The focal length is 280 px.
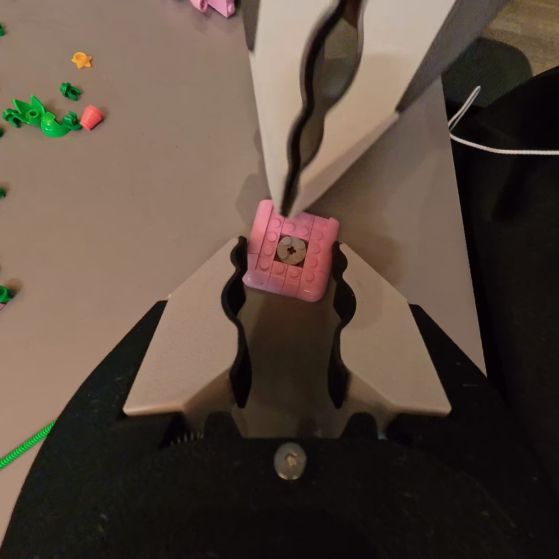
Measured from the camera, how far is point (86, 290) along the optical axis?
140mm

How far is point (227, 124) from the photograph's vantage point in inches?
6.62

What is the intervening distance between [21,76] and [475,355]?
300 mm

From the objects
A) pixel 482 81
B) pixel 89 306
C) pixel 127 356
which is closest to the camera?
pixel 127 356

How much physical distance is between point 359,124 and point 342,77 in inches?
4.70

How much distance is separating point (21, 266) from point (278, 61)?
0.485 ft

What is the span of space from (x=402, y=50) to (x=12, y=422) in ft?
0.683

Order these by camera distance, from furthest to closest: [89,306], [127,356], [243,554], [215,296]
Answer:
[89,306]
[215,296]
[127,356]
[243,554]

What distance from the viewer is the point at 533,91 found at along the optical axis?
0.576ft

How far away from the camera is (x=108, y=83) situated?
0.539 ft

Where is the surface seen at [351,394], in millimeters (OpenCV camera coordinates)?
(19, 30, 72)

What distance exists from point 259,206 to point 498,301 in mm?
148

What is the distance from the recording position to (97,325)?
0.450 feet

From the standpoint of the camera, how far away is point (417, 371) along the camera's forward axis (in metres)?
0.070

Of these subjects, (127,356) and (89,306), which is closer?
(127,356)

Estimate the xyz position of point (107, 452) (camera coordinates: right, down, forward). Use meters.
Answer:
(-0.034, 0.034, 0.058)

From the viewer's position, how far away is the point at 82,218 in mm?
147

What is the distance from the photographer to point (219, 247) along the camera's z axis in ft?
0.498

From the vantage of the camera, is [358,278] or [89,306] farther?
[89,306]

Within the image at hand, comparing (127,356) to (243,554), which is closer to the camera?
(243,554)

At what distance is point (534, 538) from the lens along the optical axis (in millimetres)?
43

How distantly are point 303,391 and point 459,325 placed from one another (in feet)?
0.331

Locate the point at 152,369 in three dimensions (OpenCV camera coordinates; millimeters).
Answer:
(-32, 23, 73)
